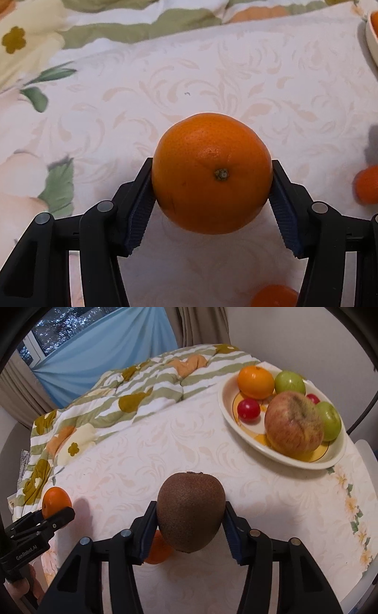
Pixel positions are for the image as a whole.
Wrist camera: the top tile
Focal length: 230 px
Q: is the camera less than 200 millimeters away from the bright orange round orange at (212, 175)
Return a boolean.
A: true
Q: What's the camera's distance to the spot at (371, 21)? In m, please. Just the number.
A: 0.205
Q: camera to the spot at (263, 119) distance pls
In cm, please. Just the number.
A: 17.7
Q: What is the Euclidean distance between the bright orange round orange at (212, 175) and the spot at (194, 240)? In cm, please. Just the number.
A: 8.2
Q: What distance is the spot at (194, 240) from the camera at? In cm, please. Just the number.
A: 14.9
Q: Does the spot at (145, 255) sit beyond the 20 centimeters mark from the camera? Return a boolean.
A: false
